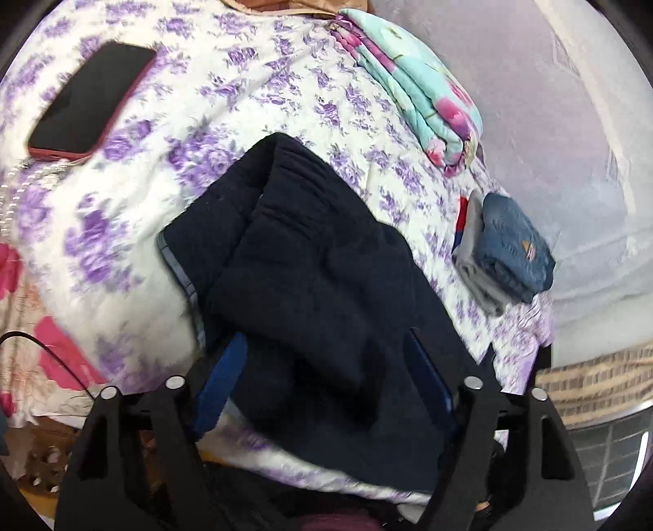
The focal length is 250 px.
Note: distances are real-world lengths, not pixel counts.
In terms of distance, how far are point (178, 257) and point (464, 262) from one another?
0.437 m

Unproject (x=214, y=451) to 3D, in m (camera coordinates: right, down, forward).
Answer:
(-0.077, 0.127, 0.128)

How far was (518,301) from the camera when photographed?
44.1 centimetres

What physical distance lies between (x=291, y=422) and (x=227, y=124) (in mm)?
225

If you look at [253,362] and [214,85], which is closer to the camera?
[253,362]

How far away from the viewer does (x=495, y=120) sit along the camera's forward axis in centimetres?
58.5

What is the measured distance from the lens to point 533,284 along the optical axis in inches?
14.56

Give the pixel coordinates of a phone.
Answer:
(92, 101)

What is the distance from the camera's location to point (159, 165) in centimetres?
12.4

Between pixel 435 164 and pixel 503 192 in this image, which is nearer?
pixel 435 164

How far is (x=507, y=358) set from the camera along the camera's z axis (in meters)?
0.624

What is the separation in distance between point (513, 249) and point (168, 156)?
49.5 centimetres

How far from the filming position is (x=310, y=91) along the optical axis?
9.90 inches

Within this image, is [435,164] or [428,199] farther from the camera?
[435,164]

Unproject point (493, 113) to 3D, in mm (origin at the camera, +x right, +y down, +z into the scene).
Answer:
(557, -513, 572)

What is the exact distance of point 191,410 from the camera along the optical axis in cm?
6.1

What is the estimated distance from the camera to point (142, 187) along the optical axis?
0.380 ft

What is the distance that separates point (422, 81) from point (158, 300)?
543 millimetres
